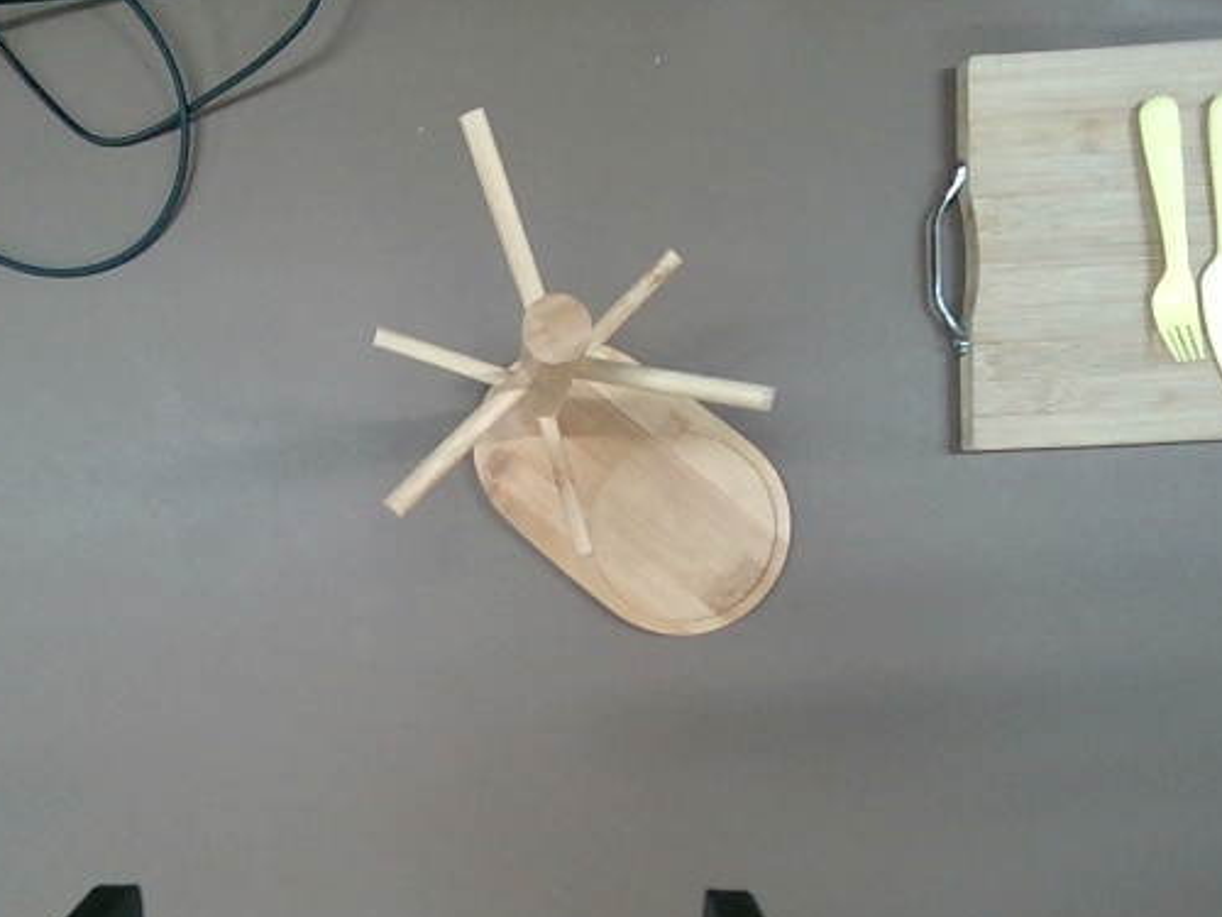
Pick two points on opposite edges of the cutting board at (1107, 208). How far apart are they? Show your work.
Real size ≈ 23.6 cm
Edge pixels: (1106, 51), (1110, 442)
Size in pixels = √((1110 - 1106)² + (442 - 51)²) = 391 px
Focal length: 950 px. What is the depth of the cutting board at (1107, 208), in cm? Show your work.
Distance = focal length · real size / size in pixels = 950 · 23.6 / 391 = 57.3 cm
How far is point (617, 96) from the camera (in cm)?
60.0
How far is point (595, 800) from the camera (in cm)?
63.2
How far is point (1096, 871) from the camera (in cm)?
62.4
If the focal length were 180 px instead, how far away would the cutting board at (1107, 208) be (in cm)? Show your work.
Distance = focal length · real size / size in pixels = 180 · 23.6 / 391 = 10.9 cm
